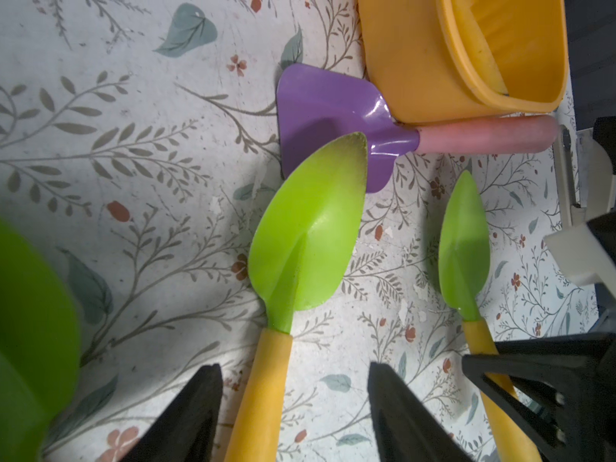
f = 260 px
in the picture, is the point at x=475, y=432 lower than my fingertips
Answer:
Yes
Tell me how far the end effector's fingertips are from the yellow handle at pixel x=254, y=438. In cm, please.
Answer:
4.6 centimeters
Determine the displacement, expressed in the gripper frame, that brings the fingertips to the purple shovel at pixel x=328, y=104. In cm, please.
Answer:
Right by 2.4 centimeters, up by 8.1 centimeters, forward by 11.7 centimeters
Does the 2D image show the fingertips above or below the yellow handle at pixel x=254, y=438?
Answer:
Above
